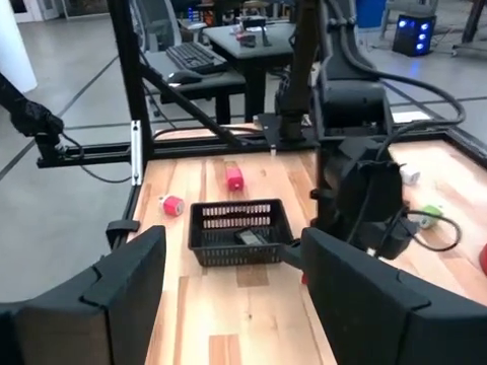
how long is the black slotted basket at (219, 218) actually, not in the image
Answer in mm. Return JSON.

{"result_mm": 157}

